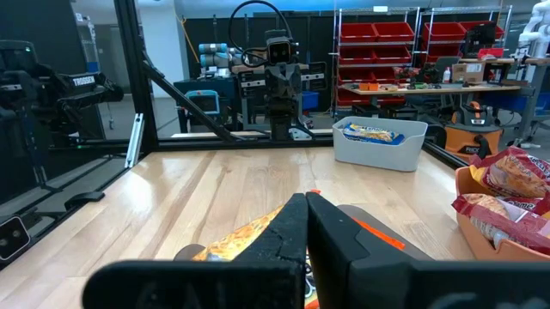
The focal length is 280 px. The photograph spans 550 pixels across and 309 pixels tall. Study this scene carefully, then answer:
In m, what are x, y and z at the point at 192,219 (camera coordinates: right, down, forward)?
(-0.134, 0.097, 0.439)

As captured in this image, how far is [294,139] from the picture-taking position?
763 millimetres

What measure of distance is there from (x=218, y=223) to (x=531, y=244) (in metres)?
0.362

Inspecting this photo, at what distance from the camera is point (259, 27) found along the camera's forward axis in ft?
12.046

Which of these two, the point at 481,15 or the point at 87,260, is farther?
the point at 481,15

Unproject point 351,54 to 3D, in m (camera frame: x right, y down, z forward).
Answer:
(1.000, -1.374, 3.697)

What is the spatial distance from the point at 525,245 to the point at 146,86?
2.494 feet

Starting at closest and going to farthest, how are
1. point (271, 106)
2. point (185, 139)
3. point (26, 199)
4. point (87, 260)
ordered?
point (87, 260) < point (271, 106) < point (185, 139) < point (26, 199)

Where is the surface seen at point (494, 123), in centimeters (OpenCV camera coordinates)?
(199.2, -31.6, 252.5)

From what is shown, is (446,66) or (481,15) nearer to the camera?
(446,66)

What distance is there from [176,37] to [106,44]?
890 millimetres

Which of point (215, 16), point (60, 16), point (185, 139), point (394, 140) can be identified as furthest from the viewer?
point (215, 16)

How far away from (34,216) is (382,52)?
4014 mm

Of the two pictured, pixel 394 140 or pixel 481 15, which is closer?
pixel 394 140

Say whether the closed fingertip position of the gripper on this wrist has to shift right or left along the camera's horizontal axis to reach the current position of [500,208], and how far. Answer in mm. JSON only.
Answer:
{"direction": "right", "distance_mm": 206}

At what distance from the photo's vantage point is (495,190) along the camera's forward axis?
0.338m

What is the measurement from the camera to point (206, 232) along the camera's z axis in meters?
0.406

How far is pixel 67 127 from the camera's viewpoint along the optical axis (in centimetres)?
75.3

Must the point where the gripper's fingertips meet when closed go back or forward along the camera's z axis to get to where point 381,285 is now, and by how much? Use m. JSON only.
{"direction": "back", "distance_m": 0.065}

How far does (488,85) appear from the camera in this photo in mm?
2945

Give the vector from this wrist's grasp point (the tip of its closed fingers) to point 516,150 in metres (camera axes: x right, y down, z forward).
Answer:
(0.255, -0.026, 0.196)

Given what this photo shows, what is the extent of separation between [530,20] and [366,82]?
1.535 metres

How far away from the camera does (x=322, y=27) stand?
3661 millimetres

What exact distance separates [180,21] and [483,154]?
3.737m

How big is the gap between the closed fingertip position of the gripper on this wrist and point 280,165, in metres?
0.532

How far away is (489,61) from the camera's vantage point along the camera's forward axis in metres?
3.103

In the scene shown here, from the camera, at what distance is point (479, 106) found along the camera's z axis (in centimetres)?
257.6
